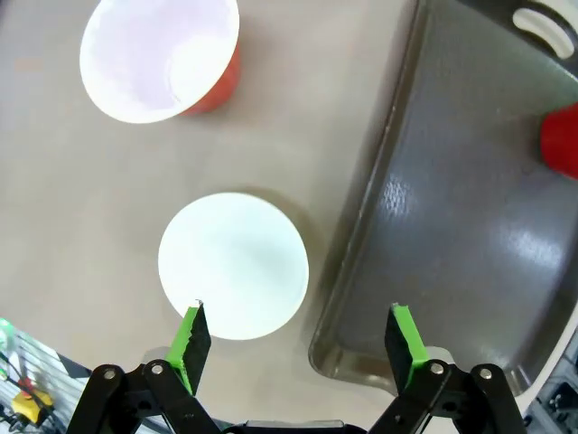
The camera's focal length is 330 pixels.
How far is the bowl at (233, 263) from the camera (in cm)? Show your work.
True size ≈ 11.3 cm
Edges: (169, 222), (299, 307)
Apparent size = √((299 − 169)² + (307 − 222)²) = 155 px
Distance = focal length × true size / apparent size = 330 × 11.3 / 155 = 24.1 cm
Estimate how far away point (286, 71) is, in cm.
24.7
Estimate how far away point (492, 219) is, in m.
0.266
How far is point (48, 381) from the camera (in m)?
0.506
